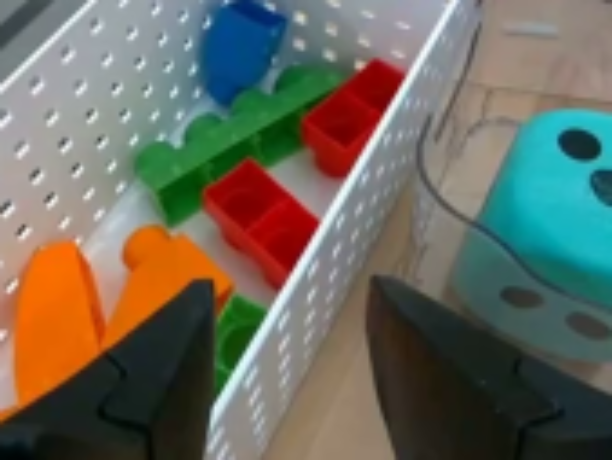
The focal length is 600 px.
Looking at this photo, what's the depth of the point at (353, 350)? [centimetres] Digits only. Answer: 29.5
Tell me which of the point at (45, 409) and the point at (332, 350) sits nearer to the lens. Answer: point at (45, 409)
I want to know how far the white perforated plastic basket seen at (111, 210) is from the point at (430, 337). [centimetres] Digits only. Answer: 27.1
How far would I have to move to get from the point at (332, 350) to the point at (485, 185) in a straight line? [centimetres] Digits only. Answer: 13.3
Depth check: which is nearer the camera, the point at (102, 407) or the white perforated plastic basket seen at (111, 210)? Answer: point at (102, 407)
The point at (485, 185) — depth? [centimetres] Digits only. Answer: 34.8
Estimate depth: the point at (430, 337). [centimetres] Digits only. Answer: 8.2
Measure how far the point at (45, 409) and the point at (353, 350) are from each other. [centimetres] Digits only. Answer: 24.4
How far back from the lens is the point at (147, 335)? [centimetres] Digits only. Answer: 7.9
